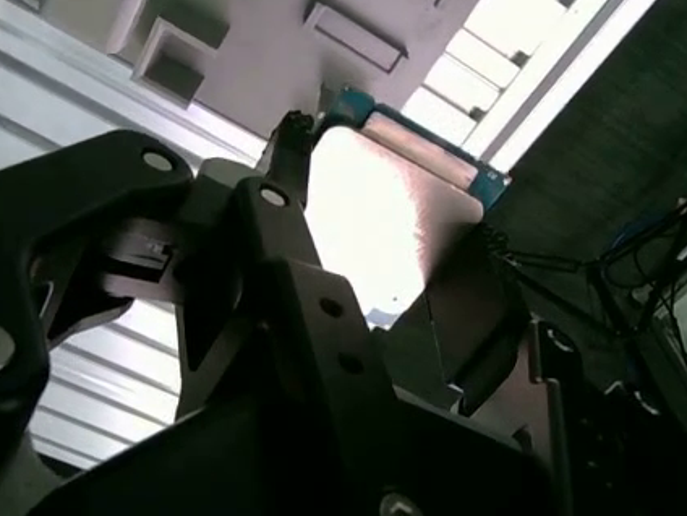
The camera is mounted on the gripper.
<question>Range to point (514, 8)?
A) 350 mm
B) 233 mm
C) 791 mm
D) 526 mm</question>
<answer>A) 350 mm</answer>
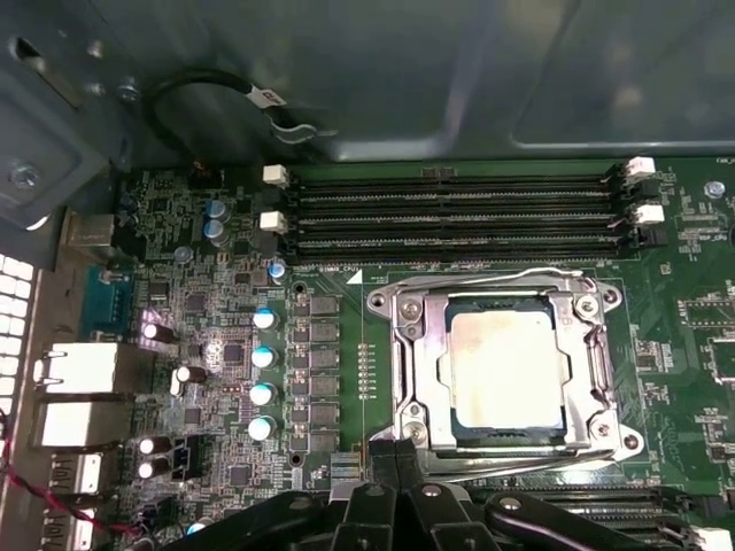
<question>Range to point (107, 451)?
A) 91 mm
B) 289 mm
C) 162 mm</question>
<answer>C) 162 mm</answer>
